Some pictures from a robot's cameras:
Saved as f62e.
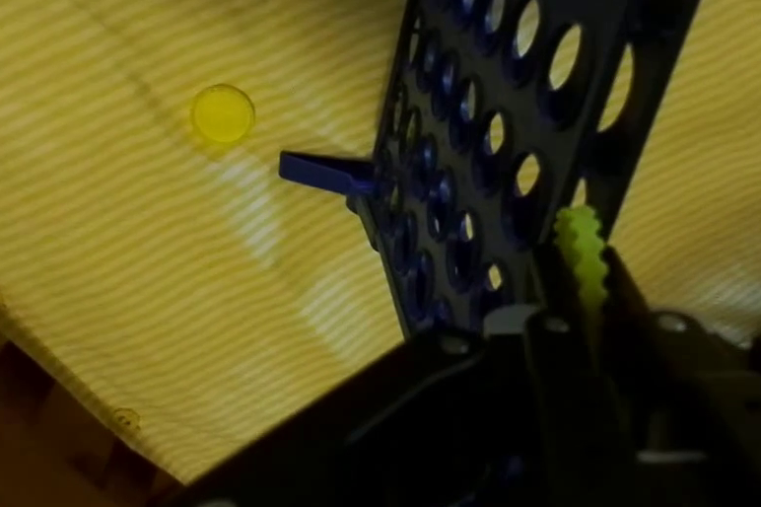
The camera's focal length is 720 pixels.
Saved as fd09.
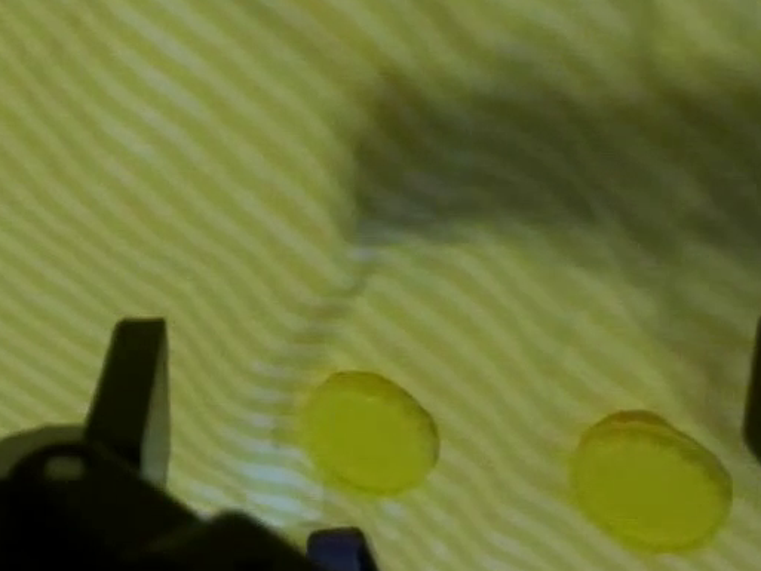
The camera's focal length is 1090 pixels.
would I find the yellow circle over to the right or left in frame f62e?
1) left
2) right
1)
